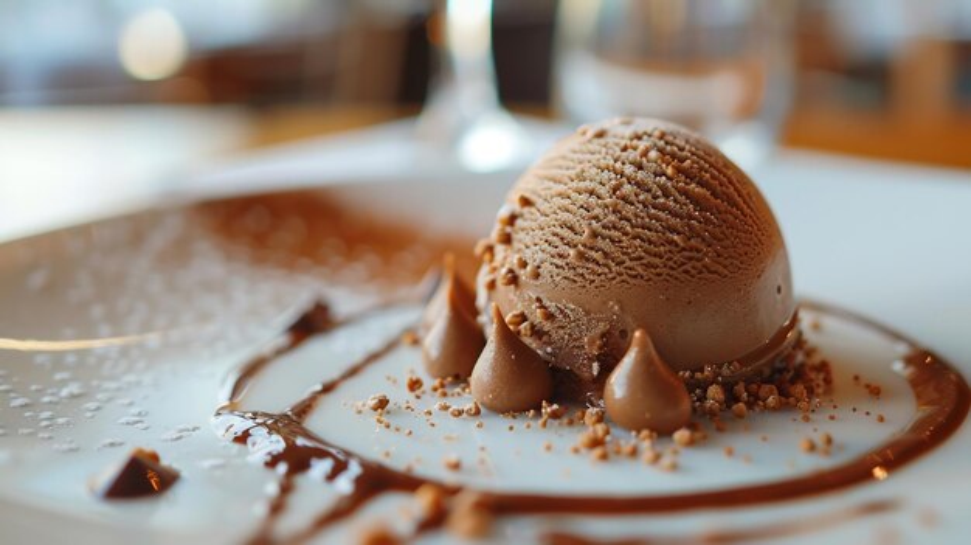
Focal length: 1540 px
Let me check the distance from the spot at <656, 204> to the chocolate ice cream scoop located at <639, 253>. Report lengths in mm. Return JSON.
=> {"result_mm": 10}
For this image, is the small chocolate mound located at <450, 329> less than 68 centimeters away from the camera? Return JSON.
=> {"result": true}
